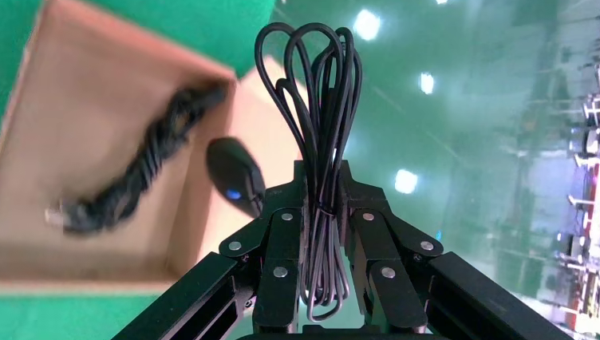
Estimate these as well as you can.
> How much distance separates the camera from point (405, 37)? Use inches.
58.8 in or so.
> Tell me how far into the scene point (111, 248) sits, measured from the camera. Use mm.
350 mm or so.
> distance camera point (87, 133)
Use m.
Point (87, 133) sits about 0.327 m away.
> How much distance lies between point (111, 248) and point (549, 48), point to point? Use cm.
The distance is about 337.5 cm.
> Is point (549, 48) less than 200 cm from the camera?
no
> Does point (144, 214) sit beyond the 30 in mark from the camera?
no
